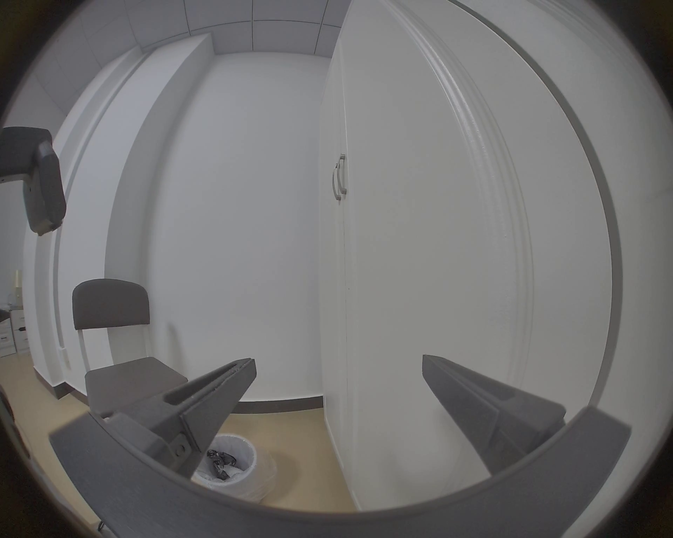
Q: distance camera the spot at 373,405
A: 10.8 inches or so.
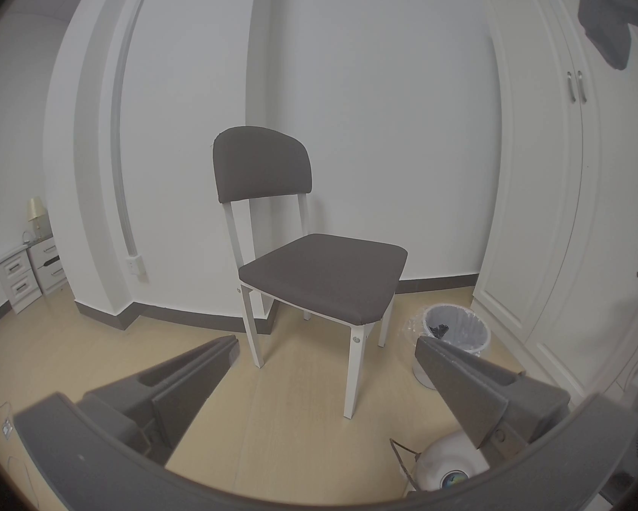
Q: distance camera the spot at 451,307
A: 23.8 inches or so.
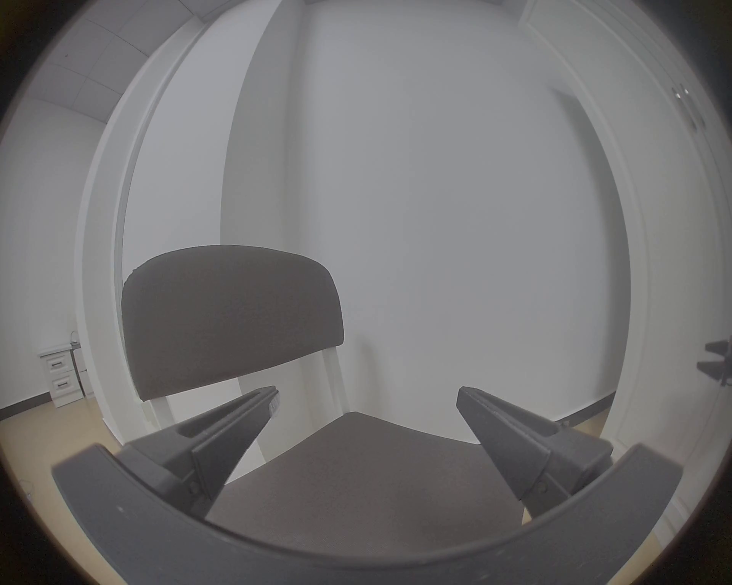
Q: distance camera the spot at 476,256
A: 21.2 inches or so.
